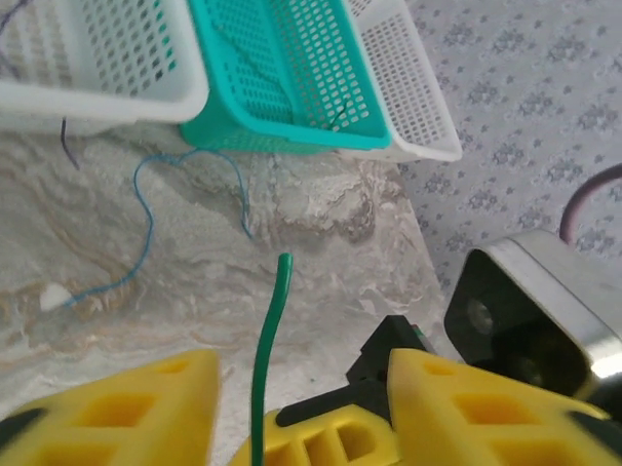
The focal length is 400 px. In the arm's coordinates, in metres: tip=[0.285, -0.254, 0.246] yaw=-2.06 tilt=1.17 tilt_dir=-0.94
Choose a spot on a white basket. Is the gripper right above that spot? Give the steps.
White basket: pixel (103, 49)
Where the gripper would land: (25, 420)
Error right in the picture ~ -0.036 m (measured in the arm's xy plane; from this camera angle, the point appears right of the landing spot)
Error up in the picture ~ 0.265 m
Picture right, in the arm's axes = (cos(yaw), sin(yaw)) = (cos(-2.06), sin(-2.06)) = (-0.470, -0.883)
Picture up, in the arm's axes = (-sin(yaw), cos(yaw)) = (0.883, -0.470)
Move = error right * picture right + error up * picture up = -0.036 * (-0.470, -0.883) + 0.265 * (0.883, -0.470) = (0.251, -0.093) m
Goal = tip + move = (0.285, -0.254) + (0.251, -0.093) = (0.536, -0.347) m
Distance to move = sqrt(0.251**2 + (-0.093)**2) = 0.268 m
Lined up (within 0.02 m)? 0.268 >= 0.02, so no
